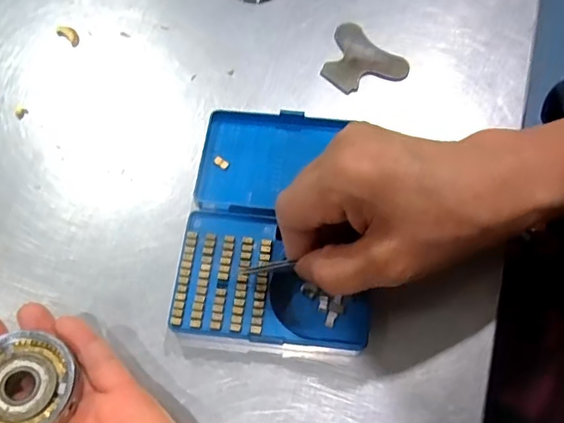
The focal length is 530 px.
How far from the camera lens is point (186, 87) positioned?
0.370 metres

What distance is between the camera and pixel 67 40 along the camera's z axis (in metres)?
0.382

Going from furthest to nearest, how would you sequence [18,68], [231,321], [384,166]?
[18,68] → [231,321] → [384,166]

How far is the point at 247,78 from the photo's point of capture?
370 millimetres

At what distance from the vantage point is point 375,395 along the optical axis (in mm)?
289

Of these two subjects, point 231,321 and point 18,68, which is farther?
point 18,68

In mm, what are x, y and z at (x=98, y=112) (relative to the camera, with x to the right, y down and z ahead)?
(-122, -66, 355)

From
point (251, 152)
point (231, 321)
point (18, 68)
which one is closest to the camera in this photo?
point (231, 321)

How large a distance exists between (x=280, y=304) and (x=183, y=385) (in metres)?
0.067

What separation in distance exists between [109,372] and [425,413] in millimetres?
164

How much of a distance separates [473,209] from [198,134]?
19.1 cm

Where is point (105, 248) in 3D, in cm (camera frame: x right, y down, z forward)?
(-10.5, 2.2, 31.8)

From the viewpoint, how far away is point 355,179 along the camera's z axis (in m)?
0.221

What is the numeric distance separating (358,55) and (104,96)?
0.177m

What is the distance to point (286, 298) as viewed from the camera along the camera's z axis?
30.0 centimetres

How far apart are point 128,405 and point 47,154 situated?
0.177 m

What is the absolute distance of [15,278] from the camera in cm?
30.5

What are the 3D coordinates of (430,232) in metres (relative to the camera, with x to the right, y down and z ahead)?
(0.063, 0.009, 0.226)

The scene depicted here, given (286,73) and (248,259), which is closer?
(248,259)

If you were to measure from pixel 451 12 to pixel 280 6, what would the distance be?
0.127 m

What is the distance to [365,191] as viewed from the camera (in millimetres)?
221

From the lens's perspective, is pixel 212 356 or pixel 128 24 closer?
pixel 212 356

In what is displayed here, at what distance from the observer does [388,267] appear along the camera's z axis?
233mm
